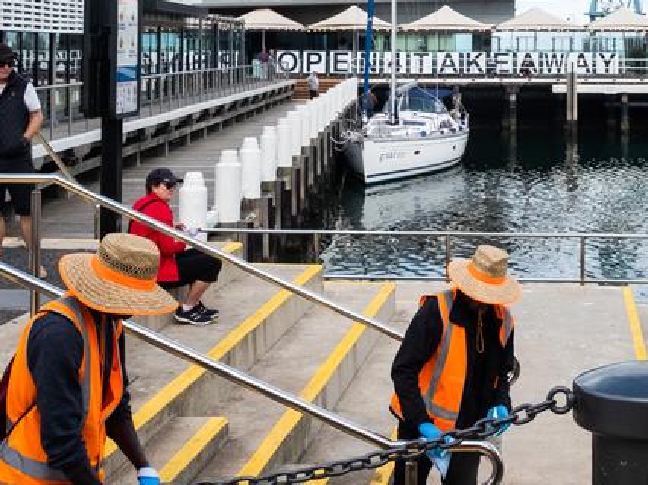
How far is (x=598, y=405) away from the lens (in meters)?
4.33

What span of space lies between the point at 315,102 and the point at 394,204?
4.09m

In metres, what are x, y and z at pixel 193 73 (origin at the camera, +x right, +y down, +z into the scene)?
(-3.82, -4.96, 40.46)

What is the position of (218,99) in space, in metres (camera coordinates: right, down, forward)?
(-3.20, -4.33, 41.70)

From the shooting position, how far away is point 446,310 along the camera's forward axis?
20.4 ft

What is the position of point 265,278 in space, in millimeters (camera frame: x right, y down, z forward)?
(-389, 243, 9151)

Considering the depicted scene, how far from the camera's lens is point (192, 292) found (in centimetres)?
1041

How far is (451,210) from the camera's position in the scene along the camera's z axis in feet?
132

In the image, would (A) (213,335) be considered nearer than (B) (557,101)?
Yes

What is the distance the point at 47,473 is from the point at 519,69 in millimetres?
68346

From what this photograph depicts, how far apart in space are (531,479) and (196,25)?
38175 millimetres

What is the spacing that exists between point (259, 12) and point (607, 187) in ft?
99.4

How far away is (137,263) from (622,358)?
796cm

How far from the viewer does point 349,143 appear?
146 feet

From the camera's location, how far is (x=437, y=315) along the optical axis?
243 inches

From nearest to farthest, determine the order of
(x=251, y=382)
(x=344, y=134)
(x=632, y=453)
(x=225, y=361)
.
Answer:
1. (x=632, y=453)
2. (x=251, y=382)
3. (x=225, y=361)
4. (x=344, y=134)

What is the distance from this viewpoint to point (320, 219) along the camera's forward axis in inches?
1525

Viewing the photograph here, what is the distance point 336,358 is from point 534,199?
3407 cm

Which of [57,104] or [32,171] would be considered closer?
[32,171]

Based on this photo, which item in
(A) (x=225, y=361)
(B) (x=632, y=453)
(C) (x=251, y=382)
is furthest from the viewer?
(A) (x=225, y=361)

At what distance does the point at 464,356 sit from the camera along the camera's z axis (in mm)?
6224

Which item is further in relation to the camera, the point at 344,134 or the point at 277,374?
the point at 344,134

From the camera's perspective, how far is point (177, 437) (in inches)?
307
